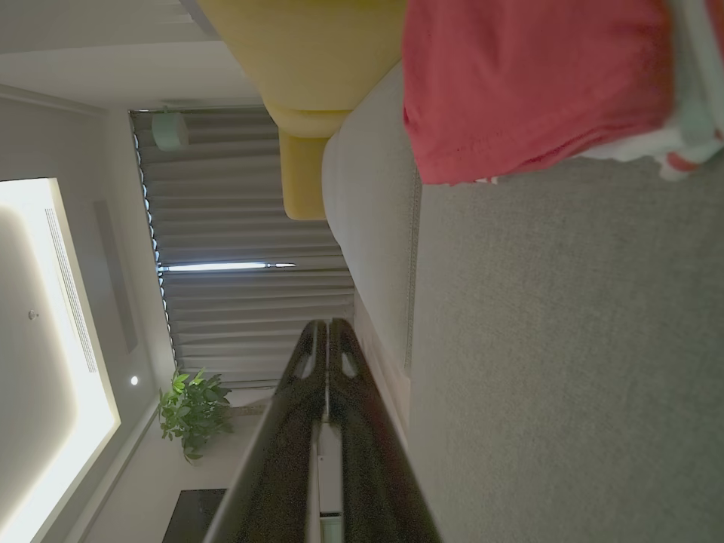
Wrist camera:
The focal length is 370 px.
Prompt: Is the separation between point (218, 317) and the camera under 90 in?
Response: no

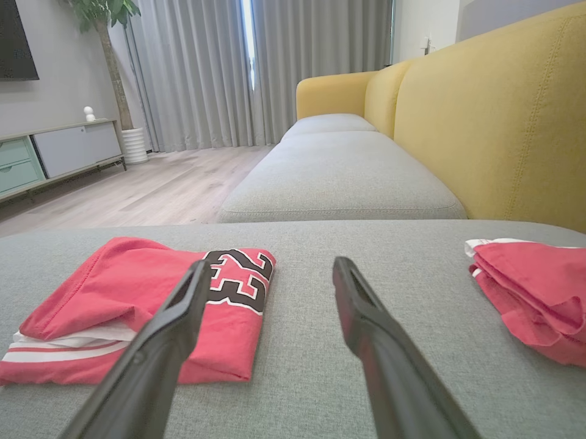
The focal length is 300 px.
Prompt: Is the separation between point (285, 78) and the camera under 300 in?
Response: yes

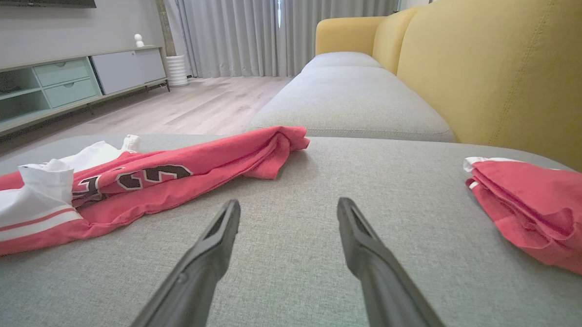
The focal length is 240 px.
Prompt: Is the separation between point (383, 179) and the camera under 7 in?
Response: no

